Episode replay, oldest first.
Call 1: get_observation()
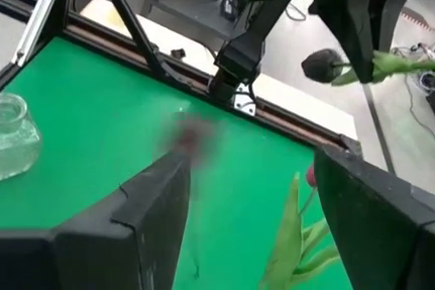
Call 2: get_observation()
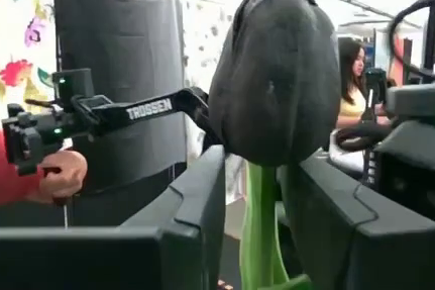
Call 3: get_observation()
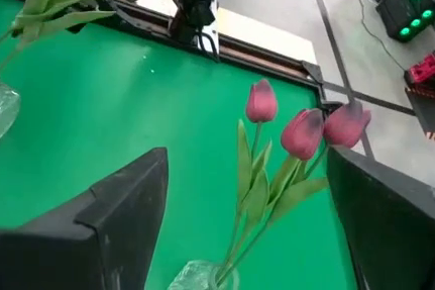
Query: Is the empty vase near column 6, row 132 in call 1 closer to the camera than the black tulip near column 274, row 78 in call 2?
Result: no
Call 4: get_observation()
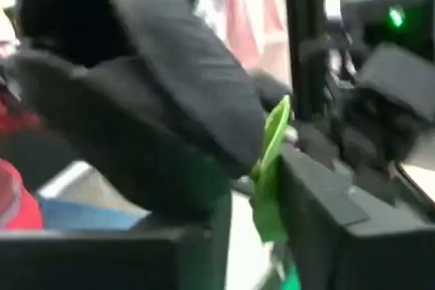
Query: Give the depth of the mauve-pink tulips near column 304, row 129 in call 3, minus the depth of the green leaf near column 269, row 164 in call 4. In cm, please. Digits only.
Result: 19.7
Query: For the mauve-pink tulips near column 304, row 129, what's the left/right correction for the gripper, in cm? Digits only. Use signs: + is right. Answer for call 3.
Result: +7.0
